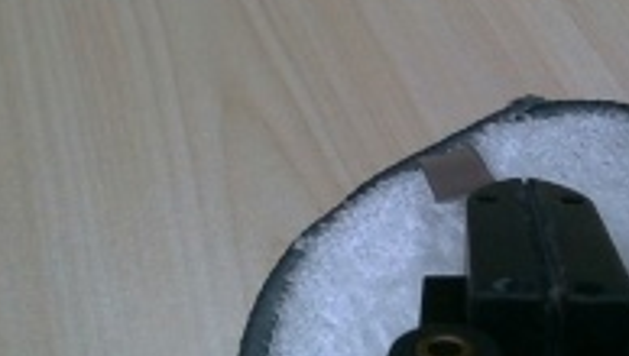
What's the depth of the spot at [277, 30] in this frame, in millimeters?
177 millimeters
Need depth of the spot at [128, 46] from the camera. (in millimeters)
189 millimeters
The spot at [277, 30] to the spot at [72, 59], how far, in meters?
0.053 meters
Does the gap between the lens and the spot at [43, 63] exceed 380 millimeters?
no
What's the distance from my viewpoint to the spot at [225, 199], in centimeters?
15.7 centimeters
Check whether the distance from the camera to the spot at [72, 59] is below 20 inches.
yes
